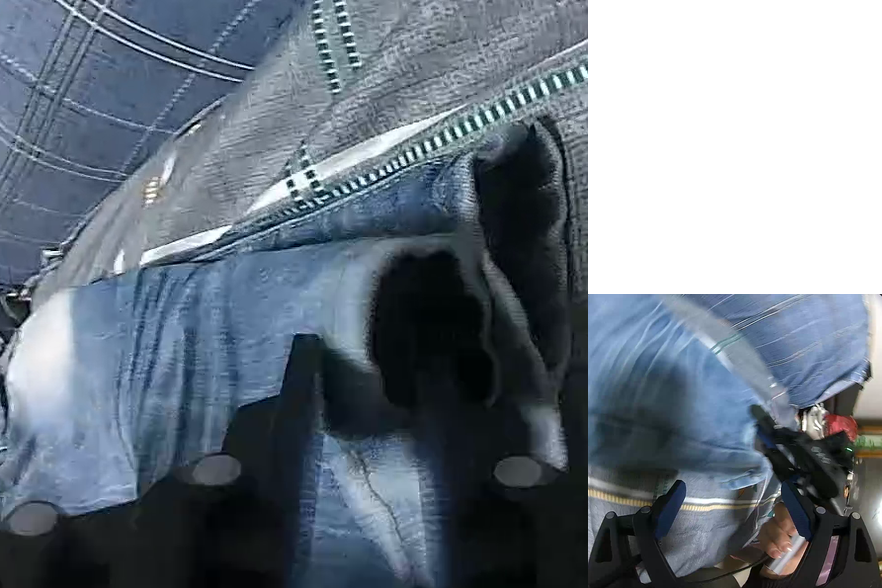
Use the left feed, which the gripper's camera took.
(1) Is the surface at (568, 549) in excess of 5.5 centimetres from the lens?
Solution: yes
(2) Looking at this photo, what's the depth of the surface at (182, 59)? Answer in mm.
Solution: 360
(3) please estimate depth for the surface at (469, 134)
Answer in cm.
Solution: 16.7
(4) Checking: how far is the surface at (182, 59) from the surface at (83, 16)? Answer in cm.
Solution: 7.2
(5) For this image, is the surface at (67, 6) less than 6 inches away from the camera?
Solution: no
